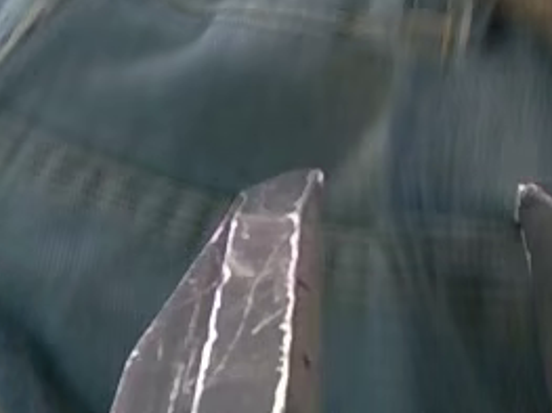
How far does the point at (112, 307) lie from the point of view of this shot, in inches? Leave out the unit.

4.9

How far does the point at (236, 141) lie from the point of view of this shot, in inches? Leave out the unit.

4.9

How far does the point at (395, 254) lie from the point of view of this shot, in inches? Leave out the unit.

4.1

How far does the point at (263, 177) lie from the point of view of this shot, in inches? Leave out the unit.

4.8

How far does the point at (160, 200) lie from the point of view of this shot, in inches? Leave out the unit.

5.0

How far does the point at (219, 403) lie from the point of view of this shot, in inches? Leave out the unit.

2.4

